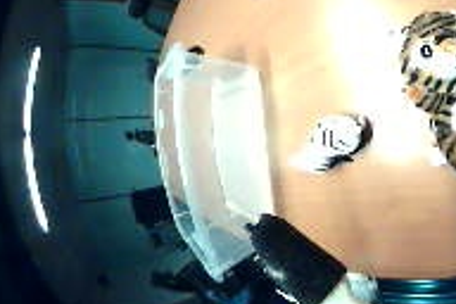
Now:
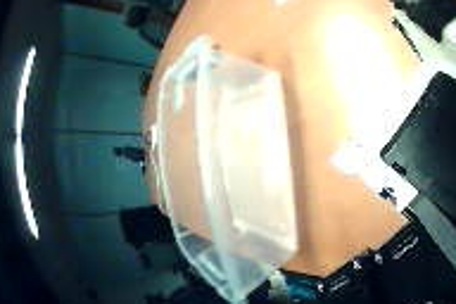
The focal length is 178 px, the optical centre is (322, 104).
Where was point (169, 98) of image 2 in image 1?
[163, 94]
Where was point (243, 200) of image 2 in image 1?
[221, 188]
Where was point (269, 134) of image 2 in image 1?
[247, 127]
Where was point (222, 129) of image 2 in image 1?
[199, 126]
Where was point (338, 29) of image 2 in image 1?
[312, 22]
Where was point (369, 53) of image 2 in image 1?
[339, 48]
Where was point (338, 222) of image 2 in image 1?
[311, 210]
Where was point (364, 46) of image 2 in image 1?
[335, 40]
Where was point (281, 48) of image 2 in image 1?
[262, 41]
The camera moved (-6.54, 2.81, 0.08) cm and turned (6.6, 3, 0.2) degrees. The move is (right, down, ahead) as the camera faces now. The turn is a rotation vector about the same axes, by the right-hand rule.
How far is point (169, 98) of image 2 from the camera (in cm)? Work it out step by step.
Match in image 1: (163, 94)
Lens distortion: too large to triangulate
Estimated depth ≈ 36.4 cm
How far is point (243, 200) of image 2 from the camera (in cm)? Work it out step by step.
Match in image 1: (221, 188)
Lens distortion: too large to triangulate
Estimated depth ≈ 23.2 cm
